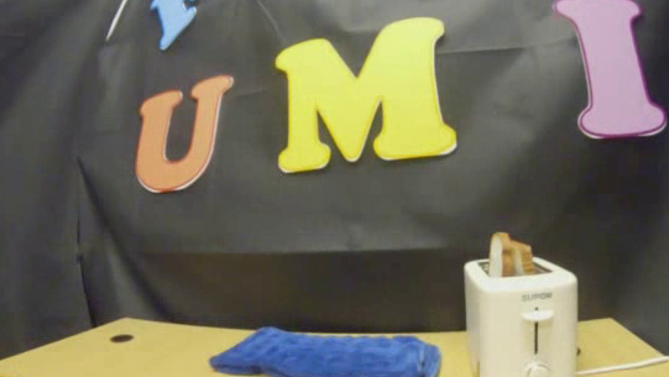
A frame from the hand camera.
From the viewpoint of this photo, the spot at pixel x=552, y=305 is 36.0 cm away.
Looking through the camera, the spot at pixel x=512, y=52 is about 60.6 cm away.
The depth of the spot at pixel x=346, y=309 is 68.9 cm.
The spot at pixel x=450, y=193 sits 63.0 cm from the camera.
